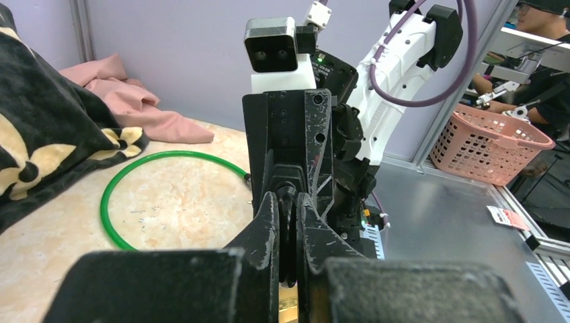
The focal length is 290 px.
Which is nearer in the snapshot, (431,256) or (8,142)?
(8,142)

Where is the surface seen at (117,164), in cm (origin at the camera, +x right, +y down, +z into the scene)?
(-36.2, 0.6, 60.6)

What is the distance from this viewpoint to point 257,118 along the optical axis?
0.24 metres

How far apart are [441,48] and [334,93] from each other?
22.8 centimetres

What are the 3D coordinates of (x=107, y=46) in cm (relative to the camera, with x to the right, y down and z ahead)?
(-52.2, -33.0, 82.2)

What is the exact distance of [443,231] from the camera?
659 millimetres

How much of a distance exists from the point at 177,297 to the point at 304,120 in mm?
232

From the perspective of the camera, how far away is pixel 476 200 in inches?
31.50

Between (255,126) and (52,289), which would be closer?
(255,126)

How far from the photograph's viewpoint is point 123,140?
2.106ft

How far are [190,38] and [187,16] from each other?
53 mm

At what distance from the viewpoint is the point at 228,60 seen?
79.9cm

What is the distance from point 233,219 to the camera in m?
0.56

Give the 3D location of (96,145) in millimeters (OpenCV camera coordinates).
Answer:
(-379, -32, 564)

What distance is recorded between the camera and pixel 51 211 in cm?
48.0

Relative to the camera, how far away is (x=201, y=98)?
0.87 metres

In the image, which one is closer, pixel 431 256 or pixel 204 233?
pixel 204 233

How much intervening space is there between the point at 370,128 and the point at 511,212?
557 mm

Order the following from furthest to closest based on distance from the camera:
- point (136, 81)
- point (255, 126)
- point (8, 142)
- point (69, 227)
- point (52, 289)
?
point (136, 81)
point (69, 227)
point (8, 142)
point (52, 289)
point (255, 126)

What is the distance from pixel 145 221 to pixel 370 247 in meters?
0.42

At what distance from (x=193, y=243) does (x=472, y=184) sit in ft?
2.67

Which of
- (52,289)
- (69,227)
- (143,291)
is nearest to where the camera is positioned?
(143,291)

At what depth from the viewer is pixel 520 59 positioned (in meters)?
0.85
